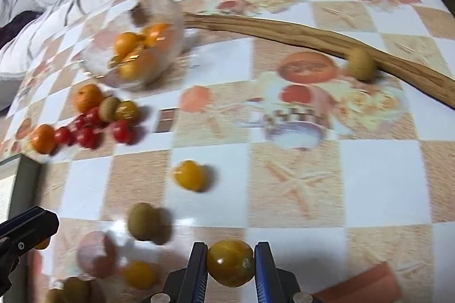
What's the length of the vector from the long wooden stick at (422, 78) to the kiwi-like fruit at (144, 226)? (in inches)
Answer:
10 in
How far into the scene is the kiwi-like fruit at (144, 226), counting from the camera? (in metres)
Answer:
0.17 m
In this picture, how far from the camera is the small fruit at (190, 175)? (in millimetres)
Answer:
179 mm
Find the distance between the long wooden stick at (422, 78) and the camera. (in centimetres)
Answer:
16 cm
